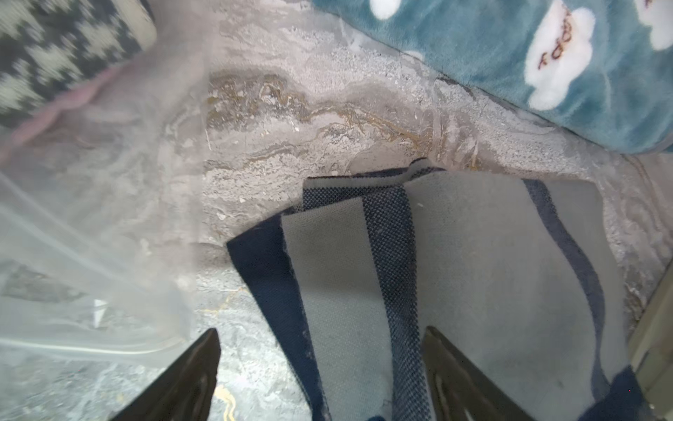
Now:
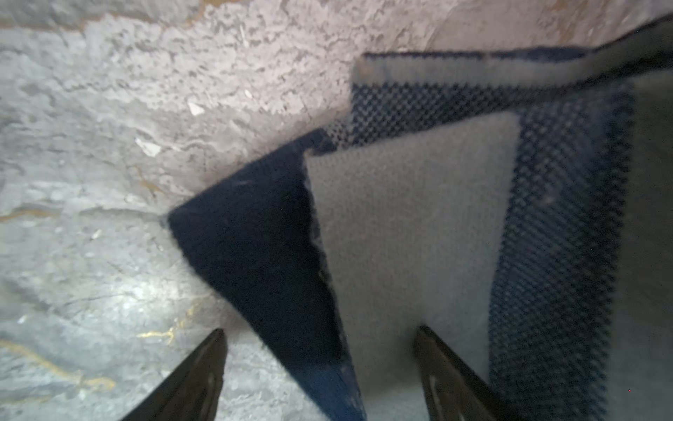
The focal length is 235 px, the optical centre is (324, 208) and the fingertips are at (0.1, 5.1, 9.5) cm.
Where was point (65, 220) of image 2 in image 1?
[183, 247]
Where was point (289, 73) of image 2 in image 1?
[282, 184]
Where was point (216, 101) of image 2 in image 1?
[250, 196]
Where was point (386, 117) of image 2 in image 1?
[316, 200]
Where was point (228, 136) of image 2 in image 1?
[254, 210]
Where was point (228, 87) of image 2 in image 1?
[255, 191]
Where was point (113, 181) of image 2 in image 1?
[204, 230]
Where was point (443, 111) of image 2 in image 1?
[340, 197]
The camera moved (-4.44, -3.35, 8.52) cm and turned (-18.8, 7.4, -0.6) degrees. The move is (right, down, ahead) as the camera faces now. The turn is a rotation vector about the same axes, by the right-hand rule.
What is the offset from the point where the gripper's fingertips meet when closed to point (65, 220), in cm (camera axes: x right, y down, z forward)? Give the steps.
Match in image 1: (183, 247)
Lens distortion: small
Without the rotation = (183, 247) rotated by (18.8, -7.4, 0.6) degrees = (138, 167)
Disparity in x = 138 - 65 = 73 px
Pixels from centre = 138 - 324 = -186 px
Depth = (focal length * move right - pixels from centre * move ahead) / disparity = (235 * (-4.44) - (-186) * 8.52) / 73 = (-1043.4 - (-1584.72)) / 73 = 541.32 / 73 = 7.4 cm
Right of the camera = (x - centre x) * depth / focal length = (65 - 324) * 7.4 / 235 = -8.2 cm
Down from the camera = (y - centre y) * depth / focal length = (220 - 208) * 7.4 / 235 = 0.4 cm
Offset = (right, down, depth) - fingertips = (-8.2, 0.4, 7.4) - (0.1, 5.1, 9.5) = (-8.3, -4.7, -2.1) cm
If I closed now, would that point be between the fingertips? no
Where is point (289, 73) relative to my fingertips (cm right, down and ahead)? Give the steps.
Match in image 1: (282, 184)
Lens distortion: small
Without the rotation = (282, 184) rotated by (18.8, -7.4, 0.6) degrees = (244, 97)
Disparity in x = 244 - 289 = -45 px
Pixels from centre = 244 - 324 = -80 px
Depth = (focal length * move right - pixels from centre * move ahead) / disparity = (235 * (-4.44) - (-80) * 8.52) / (-45) = (-1043.4 - (-681.6)) / (-45) = -361.8 / (-45) = 8.0 cm
Right of the camera: about -1.2 cm
Down from the camera: about -4.2 cm
Offset = (right, down, depth) - fingertips = (-1.2, -4.2, 8.0) - (0.1, 5.1, 9.5) = (-1.3, -9.3, -1.5) cm
If I closed now, would that point be between the fingertips? no
